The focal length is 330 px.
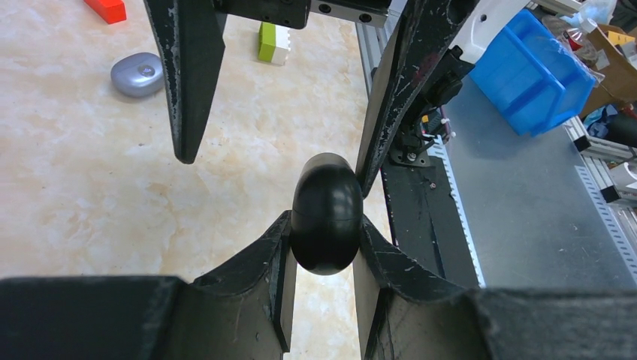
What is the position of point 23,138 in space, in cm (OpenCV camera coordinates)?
(-29.2, -4.1, 31.3)

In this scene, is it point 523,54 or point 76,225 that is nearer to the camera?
point 76,225

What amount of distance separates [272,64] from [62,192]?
0.32m

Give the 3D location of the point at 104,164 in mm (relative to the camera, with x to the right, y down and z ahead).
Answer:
(-224, -16, 328)

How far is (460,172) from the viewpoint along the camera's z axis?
52.4 cm

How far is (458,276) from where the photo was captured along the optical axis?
41.8 cm

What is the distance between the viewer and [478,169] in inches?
21.37

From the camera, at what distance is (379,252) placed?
0.314 feet

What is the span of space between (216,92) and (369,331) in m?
0.41

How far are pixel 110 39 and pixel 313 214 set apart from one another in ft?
1.47

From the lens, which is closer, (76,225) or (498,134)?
(76,225)

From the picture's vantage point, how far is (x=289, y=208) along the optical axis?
38.3 cm

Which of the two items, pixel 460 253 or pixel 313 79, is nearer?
pixel 460 253

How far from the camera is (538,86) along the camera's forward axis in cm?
57.4

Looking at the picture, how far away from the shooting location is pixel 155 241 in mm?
311

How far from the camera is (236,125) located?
41.2 centimetres

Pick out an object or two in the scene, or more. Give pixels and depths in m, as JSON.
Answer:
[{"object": "black charging case", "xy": [324, 213], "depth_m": 0.100}]

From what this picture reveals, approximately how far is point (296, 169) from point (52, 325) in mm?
383
